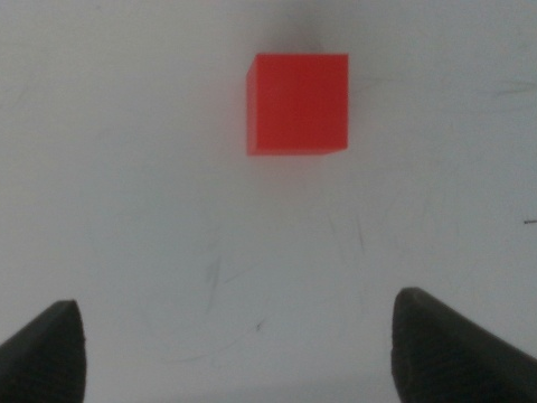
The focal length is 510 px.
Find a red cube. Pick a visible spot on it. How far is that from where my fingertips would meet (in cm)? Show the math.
Where the fingertips would meet: pixel (248, 325), depth ≈ 11.9 cm
Red cube: pixel (298, 83), depth ≈ 25.6 cm
Ahead = object depth - fingertip depth = 25.6 - 11.9 = 13.7 cm
Right of the fingertips ≈ 2.9 cm
Down from the fingertips ≈ -9.0 cm
Total distance = √(ahead² + right² + down²) = √(13.7² + 2.9² + (-9.0)²) = 16.6 cm
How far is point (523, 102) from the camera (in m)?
0.319
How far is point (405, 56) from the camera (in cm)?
31.4
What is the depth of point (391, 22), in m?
0.313
